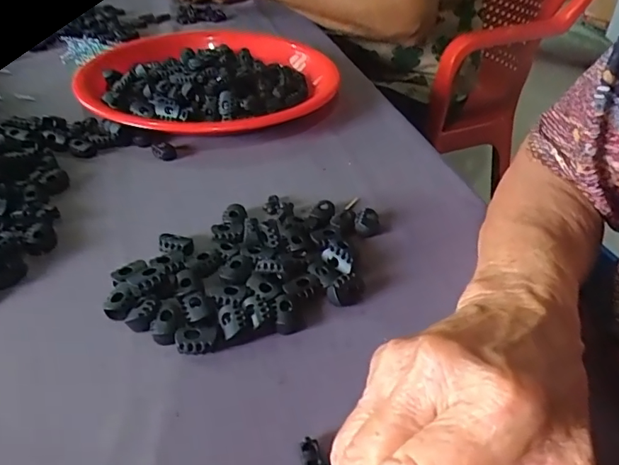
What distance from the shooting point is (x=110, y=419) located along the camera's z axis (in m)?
0.230

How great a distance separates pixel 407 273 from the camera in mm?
317

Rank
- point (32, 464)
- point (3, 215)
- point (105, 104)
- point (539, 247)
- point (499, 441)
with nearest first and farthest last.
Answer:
point (499, 441)
point (32, 464)
point (539, 247)
point (3, 215)
point (105, 104)

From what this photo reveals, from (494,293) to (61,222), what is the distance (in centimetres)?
28.4

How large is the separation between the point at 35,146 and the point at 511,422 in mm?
389

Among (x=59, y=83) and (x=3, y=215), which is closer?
(x=3, y=215)

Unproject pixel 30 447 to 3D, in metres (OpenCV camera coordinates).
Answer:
(-0.123, 0.095, 0.216)

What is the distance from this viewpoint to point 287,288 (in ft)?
0.944

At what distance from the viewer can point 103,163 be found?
0.408 m

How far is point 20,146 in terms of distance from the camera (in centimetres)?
38.1

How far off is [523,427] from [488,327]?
0.150 feet

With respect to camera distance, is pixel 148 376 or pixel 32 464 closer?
pixel 32 464

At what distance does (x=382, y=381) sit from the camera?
0.599 feet

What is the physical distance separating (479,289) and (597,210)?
12.2cm

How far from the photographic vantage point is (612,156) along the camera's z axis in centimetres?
27.6

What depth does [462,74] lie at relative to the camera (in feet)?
2.602

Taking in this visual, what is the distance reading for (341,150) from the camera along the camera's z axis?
1.430 feet

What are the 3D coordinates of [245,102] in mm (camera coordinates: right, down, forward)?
(-56, -113, 428)

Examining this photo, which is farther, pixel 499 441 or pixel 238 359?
pixel 238 359

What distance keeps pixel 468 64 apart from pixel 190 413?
0.733 meters

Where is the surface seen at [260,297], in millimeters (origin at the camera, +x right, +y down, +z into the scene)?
(-28, 37, 283)

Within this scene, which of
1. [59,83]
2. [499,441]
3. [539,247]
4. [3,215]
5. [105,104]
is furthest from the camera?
[59,83]

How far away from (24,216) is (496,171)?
846mm
